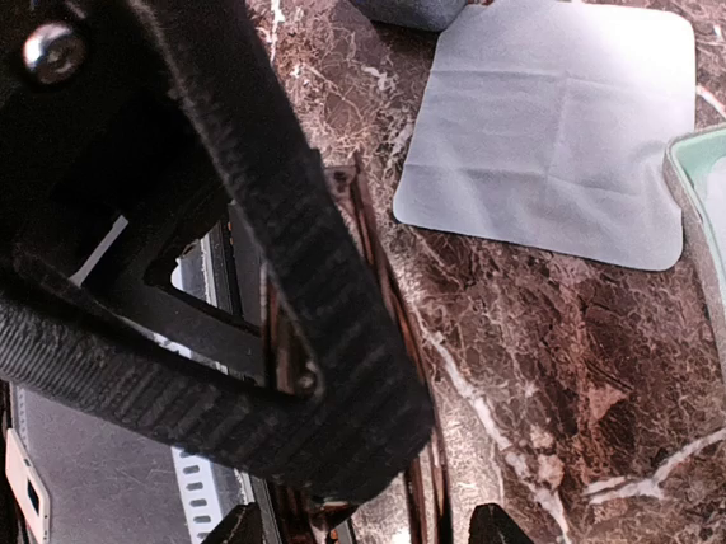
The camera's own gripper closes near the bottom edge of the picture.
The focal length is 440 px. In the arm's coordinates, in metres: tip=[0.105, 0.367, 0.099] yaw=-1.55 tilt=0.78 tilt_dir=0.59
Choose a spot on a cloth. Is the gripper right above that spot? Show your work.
Cloth: at (556, 104)
Spot straight below the gripper: (468, 465)
Offset right in the picture ≈ 0.053 m
Offset up in the picture ≈ 0.156 m
Picture right, in the arm's axes = (cos(yaw), sin(yaw)) = (cos(-1.55), sin(-1.55)) = (0.021, -1.000)
Picture up, in the arm's axes = (-sin(yaw), cos(yaw)) = (1.000, 0.021)
Move = offset right × picture right + offset up × picture up = 0.053 × (0.021, -1.000) + 0.156 × (1.000, 0.021) = (0.157, -0.050) m
New position = tip + move = (0.105, 0.367) + (0.157, -0.050) = (0.262, 0.317) m
Length of the move = √(0.157² + (-0.050)²) = 0.165 m
Lined up (within 0.02 m)? 0.165 ≥ 0.02, so no
